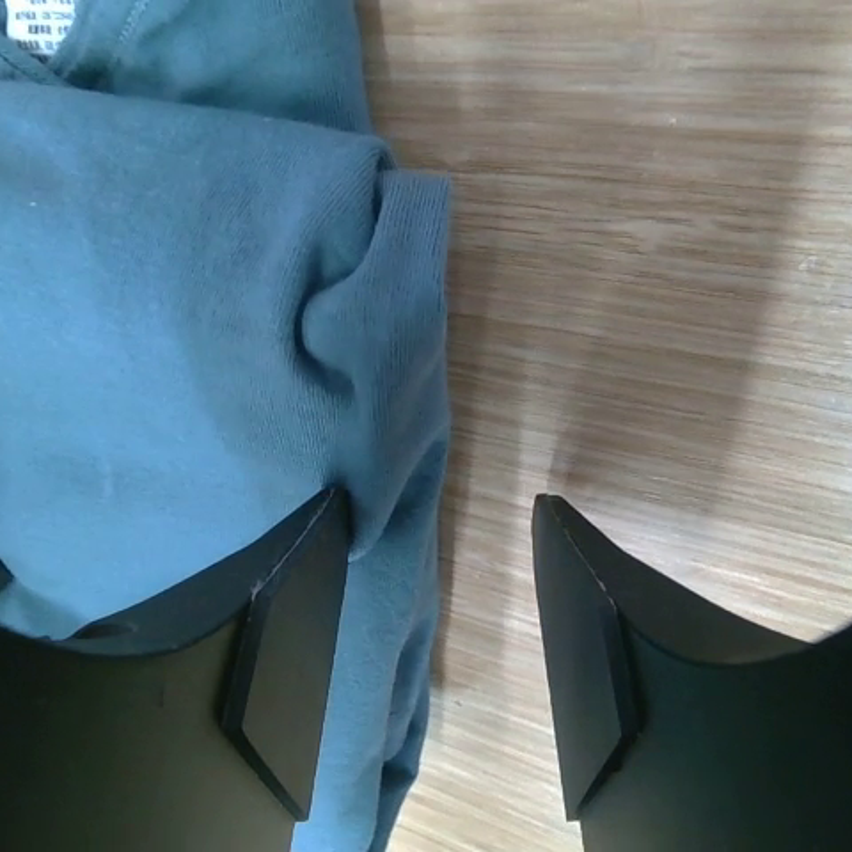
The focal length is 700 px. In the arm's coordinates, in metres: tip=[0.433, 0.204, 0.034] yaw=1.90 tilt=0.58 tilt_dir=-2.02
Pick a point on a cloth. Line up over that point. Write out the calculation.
Cloth: pixel (160, 293)
Where the gripper would land: (440, 505)
Offset right in the picture ~ -0.049 m
Offset up in the picture ~ 0.046 m
Picture right, in the arm's axes = (cos(yaw), sin(yaw)) = (cos(1.90), sin(1.90)) = (-0.323, 0.946)
Picture up, in the arm's axes = (-sin(yaw), cos(yaw)) = (-0.946, -0.323)
Move = offset right * picture right + offset up * picture up = -0.049 * (-0.323, 0.946) + 0.046 * (-0.946, -0.323) = (-0.028, -0.061) m
Target = tip + move = (0.433, 0.204) + (-0.028, -0.061) = (0.405, 0.143) m
Distance to move = sqrt((-0.028)**2 + (-0.061)**2) = 0.067 m
Lined up before moving (within 0.02 m)? 0.067 >= 0.02, so no
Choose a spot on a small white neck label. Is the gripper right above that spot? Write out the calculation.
Small white neck label: pixel (27, 31)
Where the gripper would land: (440, 505)
Offset right in the picture ~ -0.097 m
Offset up in the picture ~ 0.091 m
Picture right, in the arm's axes = (cos(yaw), sin(yaw)) = (cos(1.90), sin(1.90)) = (-0.323, 0.946)
Picture up, in the arm's axes = (-sin(yaw), cos(yaw)) = (-0.946, -0.323)
Move = offset right * picture right + offset up * picture up = -0.097 * (-0.323, 0.946) + 0.091 * (-0.946, -0.323) = (-0.055, -0.121) m
Target = tip + move = (0.433, 0.204) + (-0.055, -0.121) = (0.378, 0.083) m
Distance to move = sqrt((-0.055)**2 + (-0.121)**2) = 0.133 m
Lined up (within 0.02 m)? 0.133 >= 0.02, so no
